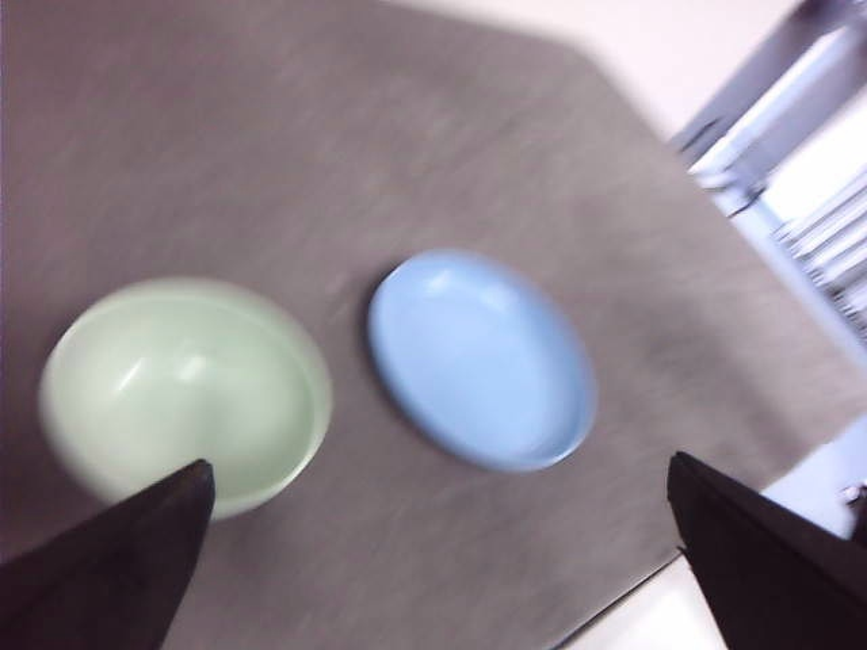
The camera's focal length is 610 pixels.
Query: Should someone behind the camera, looking the same way, grab the green bowl at 179,371 with their right or left hand if they want to reach across their body?
Result: Right.
Query: If the image were flipped top to bottom before planning, on which side, right or left, would the green bowl at 179,371 appear?
Result: Left.
